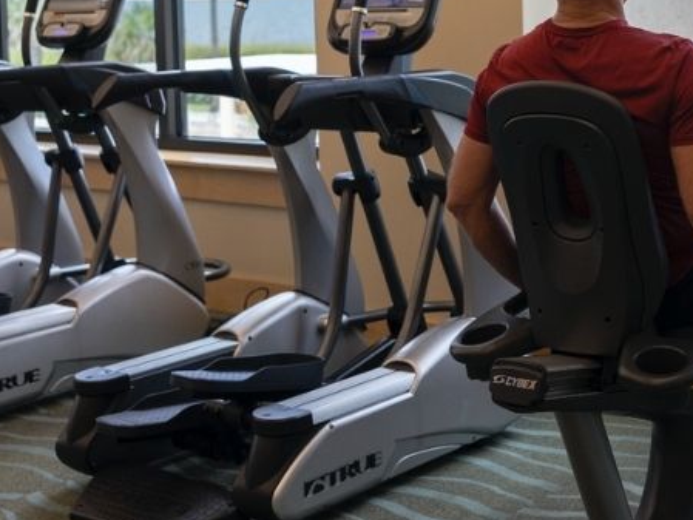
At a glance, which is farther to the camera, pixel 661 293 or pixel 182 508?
pixel 182 508

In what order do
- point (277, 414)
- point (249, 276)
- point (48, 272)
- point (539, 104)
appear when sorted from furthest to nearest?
point (249, 276), point (48, 272), point (277, 414), point (539, 104)

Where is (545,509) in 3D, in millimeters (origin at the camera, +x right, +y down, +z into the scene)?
(483, 607, 3749)

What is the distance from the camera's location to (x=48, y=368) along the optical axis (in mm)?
4767

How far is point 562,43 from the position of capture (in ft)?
9.18

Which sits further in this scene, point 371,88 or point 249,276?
point 249,276

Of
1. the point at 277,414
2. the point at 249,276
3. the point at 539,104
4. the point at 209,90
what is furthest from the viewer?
the point at 249,276

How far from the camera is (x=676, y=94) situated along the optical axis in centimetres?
266

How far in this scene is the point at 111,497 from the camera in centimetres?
387

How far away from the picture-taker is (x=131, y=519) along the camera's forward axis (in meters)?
3.76

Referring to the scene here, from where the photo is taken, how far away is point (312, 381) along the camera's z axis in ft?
13.0

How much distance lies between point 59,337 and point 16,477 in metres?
0.62

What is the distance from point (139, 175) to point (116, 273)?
1.11 ft

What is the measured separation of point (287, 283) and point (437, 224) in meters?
1.85

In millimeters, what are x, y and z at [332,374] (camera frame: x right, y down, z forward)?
(-35, 315, 4333)

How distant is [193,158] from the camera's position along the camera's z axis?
618cm

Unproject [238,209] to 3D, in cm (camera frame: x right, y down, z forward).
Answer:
(-41, -20, 603)

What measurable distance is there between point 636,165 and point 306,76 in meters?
1.42

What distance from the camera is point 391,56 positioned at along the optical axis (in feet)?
13.2

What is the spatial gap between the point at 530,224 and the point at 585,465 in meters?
0.50

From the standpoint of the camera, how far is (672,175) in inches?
109

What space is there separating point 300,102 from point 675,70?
1211mm

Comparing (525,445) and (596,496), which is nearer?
(596,496)
